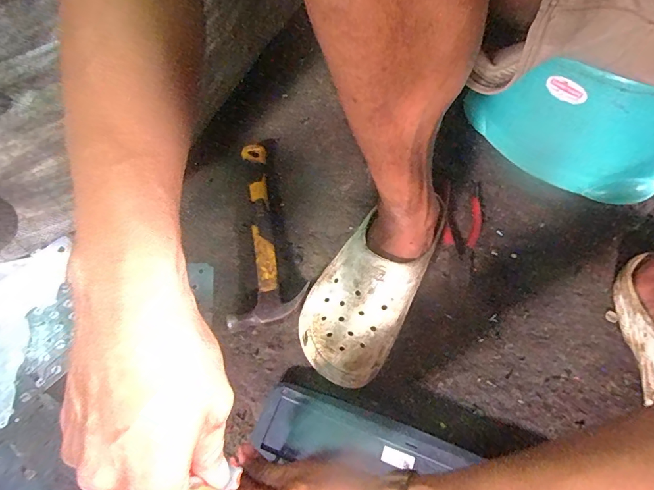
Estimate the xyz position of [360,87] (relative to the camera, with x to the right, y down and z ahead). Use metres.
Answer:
(0.021, -0.098, 0.250)

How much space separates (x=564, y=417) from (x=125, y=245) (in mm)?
445

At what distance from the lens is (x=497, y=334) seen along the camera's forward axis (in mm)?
467

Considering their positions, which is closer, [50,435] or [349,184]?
[50,435]

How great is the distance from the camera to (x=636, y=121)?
45.3 cm

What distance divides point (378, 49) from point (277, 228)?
34.1 centimetres

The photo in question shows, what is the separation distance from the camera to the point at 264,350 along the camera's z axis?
45.8cm

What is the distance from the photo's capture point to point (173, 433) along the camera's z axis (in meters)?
0.187

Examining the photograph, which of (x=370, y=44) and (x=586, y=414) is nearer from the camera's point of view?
(x=370, y=44)

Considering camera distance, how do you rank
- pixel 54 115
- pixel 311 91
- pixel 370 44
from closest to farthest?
pixel 370 44
pixel 54 115
pixel 311 91

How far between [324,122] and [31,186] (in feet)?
1.320

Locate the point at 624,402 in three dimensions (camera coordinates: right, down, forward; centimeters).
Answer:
(31.2, 16.5, 42.1)

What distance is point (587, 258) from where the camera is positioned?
0.505 meters

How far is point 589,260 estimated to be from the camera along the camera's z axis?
0.503 meters

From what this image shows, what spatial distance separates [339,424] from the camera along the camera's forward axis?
0.407m

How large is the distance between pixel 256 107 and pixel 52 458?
0.527m

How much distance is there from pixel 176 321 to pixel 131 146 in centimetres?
9.4

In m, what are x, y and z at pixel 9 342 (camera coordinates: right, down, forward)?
(-0.355, 0.109, 0.451)

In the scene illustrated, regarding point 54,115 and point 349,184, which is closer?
point 54,115

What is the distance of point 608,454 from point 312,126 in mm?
558

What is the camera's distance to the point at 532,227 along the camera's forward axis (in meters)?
0.533

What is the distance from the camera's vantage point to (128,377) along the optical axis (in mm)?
183

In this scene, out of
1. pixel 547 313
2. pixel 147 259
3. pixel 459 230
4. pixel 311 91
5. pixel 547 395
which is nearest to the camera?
pixel 147 259
